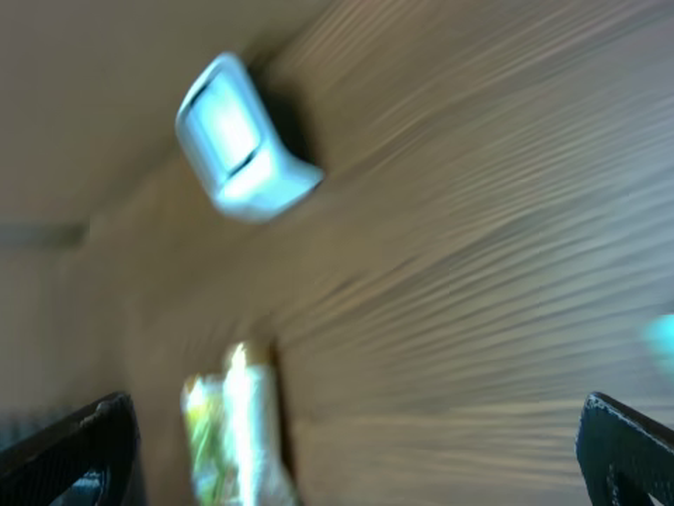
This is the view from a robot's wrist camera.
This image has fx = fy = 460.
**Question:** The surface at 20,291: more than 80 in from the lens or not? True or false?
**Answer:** false

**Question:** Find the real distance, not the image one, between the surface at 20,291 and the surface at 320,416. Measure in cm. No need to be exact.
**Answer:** Roughly 85 cm.

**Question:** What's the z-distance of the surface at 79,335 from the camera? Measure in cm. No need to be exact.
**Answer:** 90 cm.

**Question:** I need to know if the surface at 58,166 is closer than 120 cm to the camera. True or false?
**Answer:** true

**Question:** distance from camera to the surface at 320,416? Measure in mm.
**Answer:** Roughly 432 mm.

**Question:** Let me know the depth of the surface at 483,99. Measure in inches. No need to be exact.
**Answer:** It's about 13 in away.

